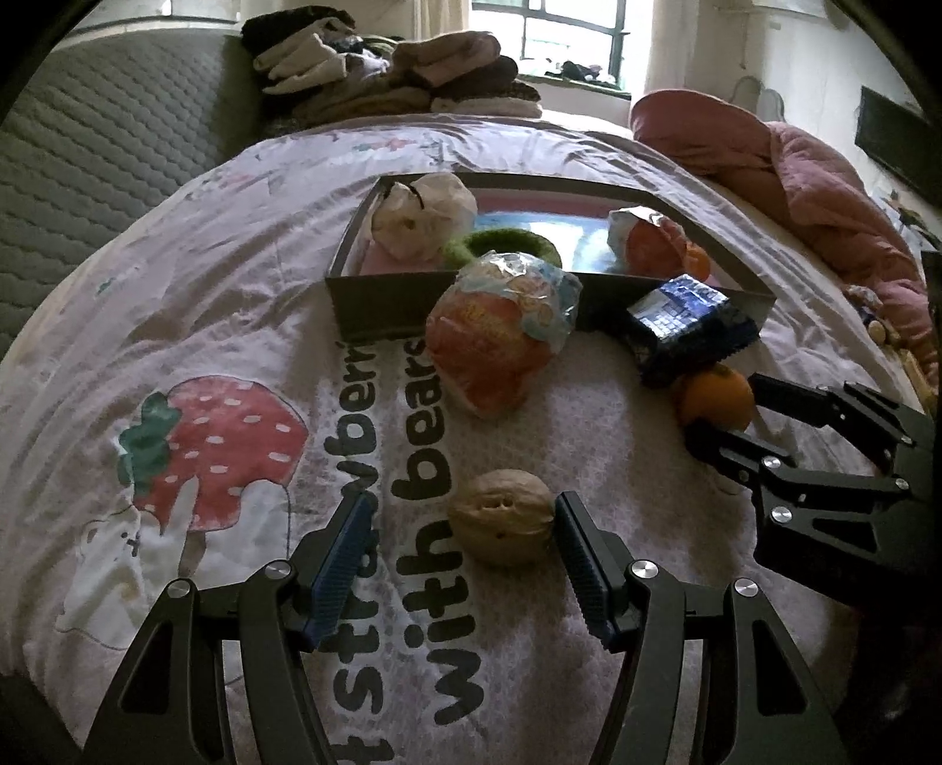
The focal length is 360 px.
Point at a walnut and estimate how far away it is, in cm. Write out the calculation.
Pixel: (499, 518)
Edge pixels: (447, 514), (553, 521)
Size in pixels = √((553 - 447)² + (521 - 514)²) = 106 px
Physical size ≈ 3.3 cm
Depth = focal length × physical size / size in pixels = 360 × 3.3 / 106 = 11.2 cm
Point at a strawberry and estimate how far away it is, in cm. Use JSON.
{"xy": [219, 448], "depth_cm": 13.2}
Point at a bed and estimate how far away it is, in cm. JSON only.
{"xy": [193, 248], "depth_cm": 27.5}
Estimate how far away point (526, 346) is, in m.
0.13
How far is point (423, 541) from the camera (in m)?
0.12
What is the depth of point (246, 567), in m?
0.10
